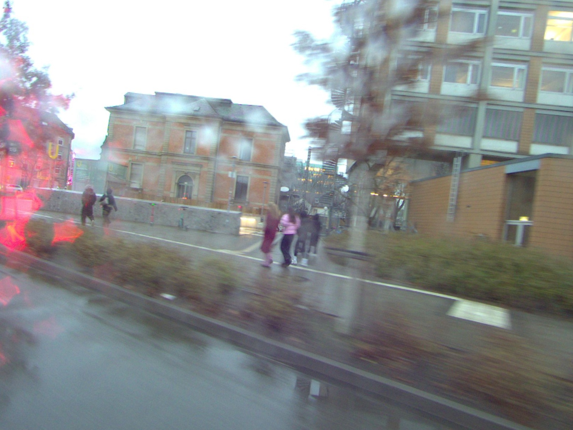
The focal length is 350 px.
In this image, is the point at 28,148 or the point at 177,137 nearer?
the point at 28,148

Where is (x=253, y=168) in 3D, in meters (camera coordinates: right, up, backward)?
(-3.71, 4.94, -39.17)

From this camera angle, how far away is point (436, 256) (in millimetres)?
9707

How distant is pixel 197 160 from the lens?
3879cm

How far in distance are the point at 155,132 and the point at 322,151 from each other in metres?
39.3

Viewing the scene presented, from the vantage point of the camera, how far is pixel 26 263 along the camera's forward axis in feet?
24.4

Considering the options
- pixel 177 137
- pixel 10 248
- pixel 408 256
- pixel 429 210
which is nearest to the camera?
pixel 10 248

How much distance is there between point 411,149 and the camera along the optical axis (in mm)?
4691

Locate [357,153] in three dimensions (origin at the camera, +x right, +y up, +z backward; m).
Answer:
(0.88, 0.74, -4.45)

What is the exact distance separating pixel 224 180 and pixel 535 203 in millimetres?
30183

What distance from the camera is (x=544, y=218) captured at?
1443 centimetres

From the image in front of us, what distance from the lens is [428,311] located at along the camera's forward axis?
6.82 metres

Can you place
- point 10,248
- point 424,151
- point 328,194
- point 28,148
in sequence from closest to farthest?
1. point 424,151
2. point 10,248
3. point 28,148
4. point 328,194

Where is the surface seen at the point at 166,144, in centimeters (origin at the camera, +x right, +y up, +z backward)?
(-1331, 748, -3908)

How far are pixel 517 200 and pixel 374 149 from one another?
53.0 feet

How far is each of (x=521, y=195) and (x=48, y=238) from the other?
18.8 meters

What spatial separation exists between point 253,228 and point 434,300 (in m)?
24.8

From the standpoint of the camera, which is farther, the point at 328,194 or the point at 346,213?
the point at 346,213

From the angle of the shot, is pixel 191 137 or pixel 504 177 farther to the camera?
pixel 191 137

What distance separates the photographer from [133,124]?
40163 millimetres

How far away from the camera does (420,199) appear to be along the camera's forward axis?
2604cm

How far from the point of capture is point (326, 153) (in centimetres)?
479

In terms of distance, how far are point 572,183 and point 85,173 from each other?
111 ft
